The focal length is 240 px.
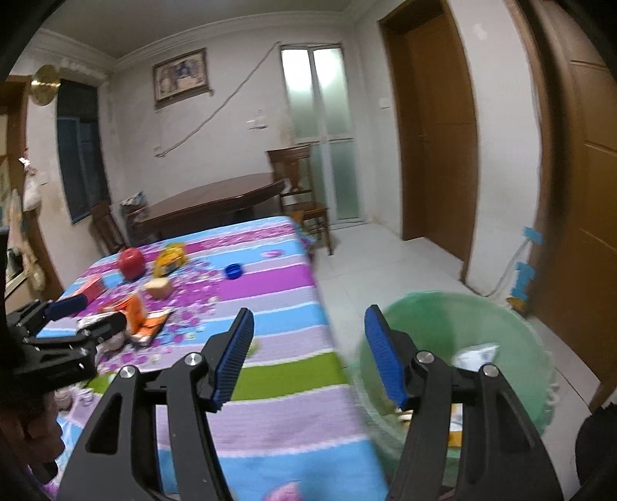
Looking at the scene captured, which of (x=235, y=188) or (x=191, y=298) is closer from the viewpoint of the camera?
(x=191, y=298)

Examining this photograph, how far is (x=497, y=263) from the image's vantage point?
3.259 feet

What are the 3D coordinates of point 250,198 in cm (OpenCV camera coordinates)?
(-31.6, -29.7, 118.3)

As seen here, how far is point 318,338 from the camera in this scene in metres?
0.26

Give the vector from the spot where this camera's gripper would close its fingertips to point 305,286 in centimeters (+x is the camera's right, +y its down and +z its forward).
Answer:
(-1.0, 1.0, 23.0)

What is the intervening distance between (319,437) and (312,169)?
7.704 ft

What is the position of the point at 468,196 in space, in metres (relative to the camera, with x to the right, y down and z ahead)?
(1.081, -0.404, 1.331)

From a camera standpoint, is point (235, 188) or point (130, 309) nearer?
point (130, 309)

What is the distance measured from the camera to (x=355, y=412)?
0.17m

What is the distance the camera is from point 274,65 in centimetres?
169.4

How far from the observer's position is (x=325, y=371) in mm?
214

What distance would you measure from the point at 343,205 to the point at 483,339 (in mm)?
2324

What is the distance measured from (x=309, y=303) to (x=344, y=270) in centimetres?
141.3

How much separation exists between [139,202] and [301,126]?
5.653 feet

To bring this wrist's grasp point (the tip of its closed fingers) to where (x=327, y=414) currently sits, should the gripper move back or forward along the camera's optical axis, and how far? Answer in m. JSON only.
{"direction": "forward", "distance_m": 0.040}

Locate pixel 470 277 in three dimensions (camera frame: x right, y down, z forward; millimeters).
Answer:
(995, 135, 1236)

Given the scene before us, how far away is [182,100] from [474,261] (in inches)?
106.83

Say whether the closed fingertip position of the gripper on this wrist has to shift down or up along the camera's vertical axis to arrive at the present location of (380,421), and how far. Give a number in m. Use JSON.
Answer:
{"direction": "down", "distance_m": 0.094}

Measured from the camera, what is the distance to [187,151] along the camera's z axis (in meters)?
1.88

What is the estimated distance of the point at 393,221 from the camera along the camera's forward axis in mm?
2122

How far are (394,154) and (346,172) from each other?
24.77 inches

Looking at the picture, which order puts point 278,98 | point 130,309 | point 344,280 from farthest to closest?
point 278,98
point 344,280
point 130,309

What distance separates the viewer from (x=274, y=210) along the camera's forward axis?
2.21m

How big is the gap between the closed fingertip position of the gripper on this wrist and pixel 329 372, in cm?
11.5

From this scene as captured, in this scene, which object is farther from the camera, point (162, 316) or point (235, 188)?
point (235, 188)

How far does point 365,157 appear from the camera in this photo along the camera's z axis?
7.334 feet

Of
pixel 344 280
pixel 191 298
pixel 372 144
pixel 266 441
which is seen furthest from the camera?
pixel 372 144
